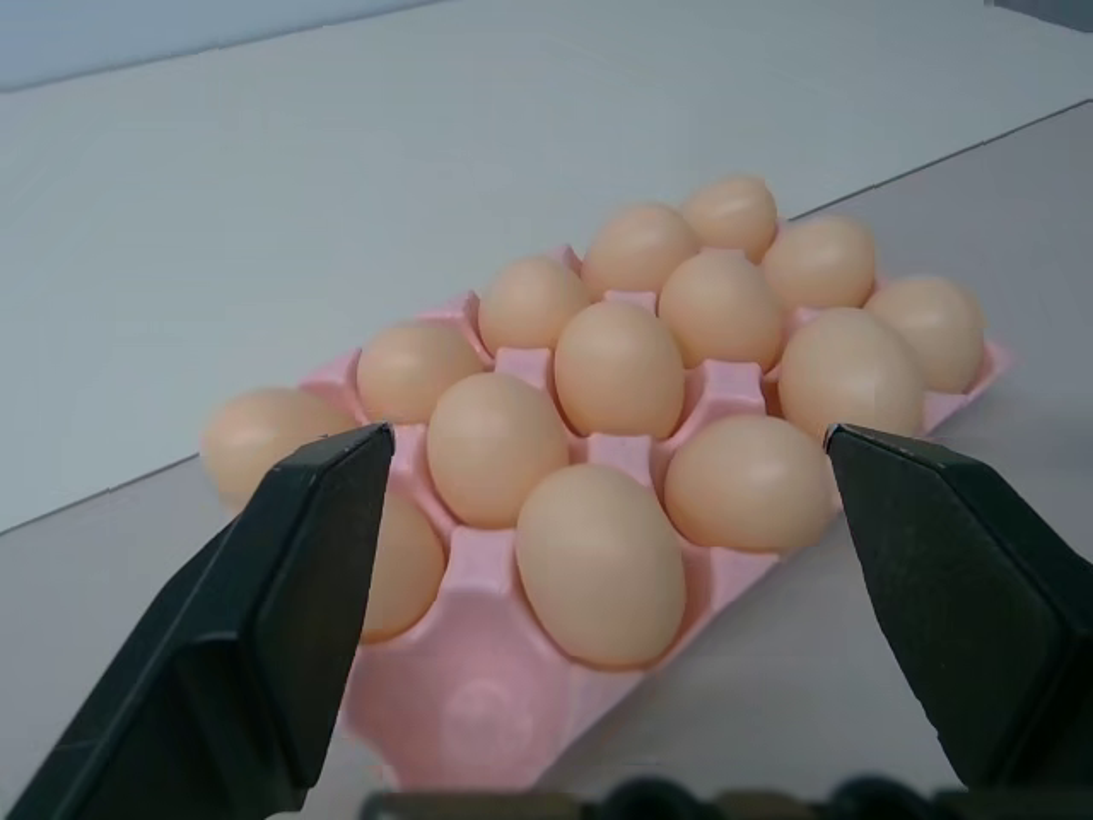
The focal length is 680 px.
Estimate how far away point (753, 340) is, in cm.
20.9
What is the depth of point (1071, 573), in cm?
6.3
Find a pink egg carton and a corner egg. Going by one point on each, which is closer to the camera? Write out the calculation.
Pink egg carton: pixel (468, 701), depth ≈ 16.4 cm
Corner egg: pixel (847, 371), depth ≈ 18.4 cm
Comparison: 16.4 < 18.4
Answer: pink egg carton
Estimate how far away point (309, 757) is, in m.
0.07
